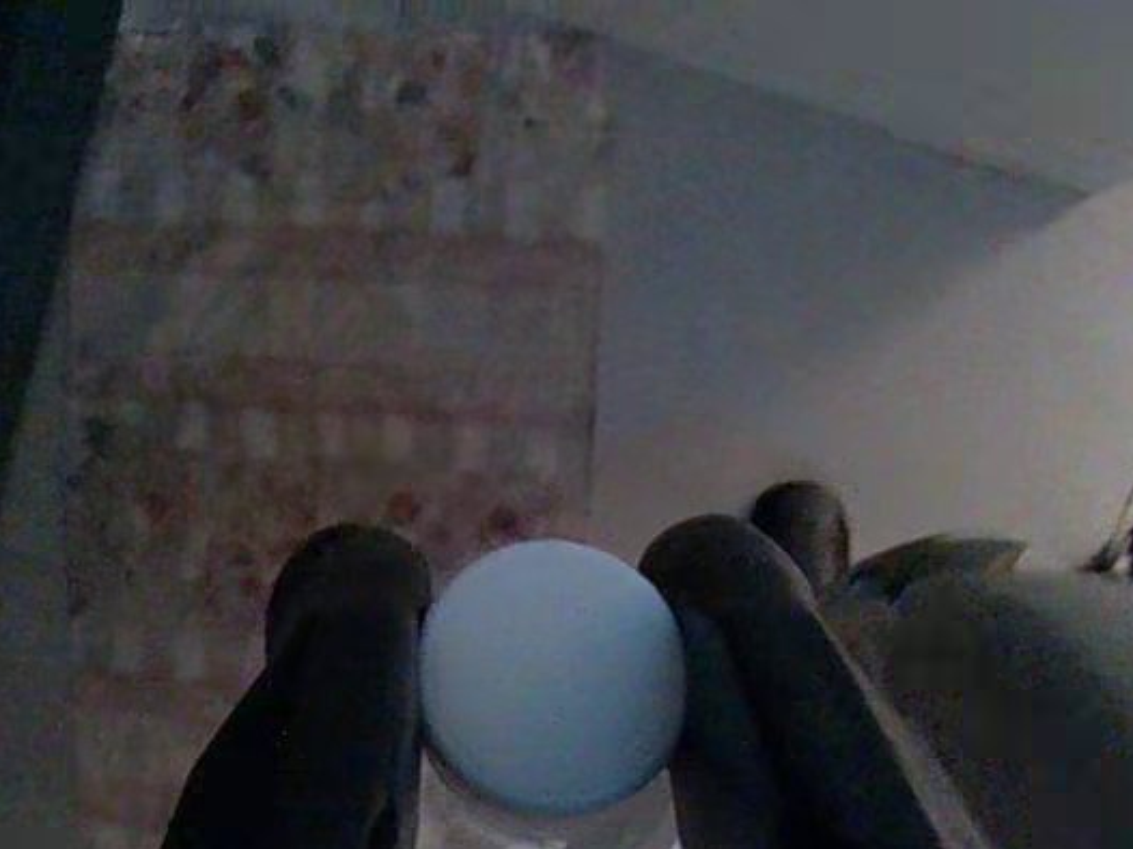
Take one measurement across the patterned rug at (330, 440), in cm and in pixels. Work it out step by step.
Real span ≈ 39.8 cm
Edge pixels: (72, 436), (591, 445)
Span in the image = √((591 − 72)² + (445 − 436)²) = 519 px
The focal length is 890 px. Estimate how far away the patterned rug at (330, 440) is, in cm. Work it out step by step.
Depth = focal length × real span / span in the image = 890 × 39.8 / 519 = 68.3 cm
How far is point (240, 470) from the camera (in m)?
0.670
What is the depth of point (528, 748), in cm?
8.1
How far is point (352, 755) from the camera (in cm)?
6.5
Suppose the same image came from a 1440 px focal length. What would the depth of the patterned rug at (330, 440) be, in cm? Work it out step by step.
Depth = focal length × real span / span in the image = 1440 × 39.8 / 519 = 110.4 cm
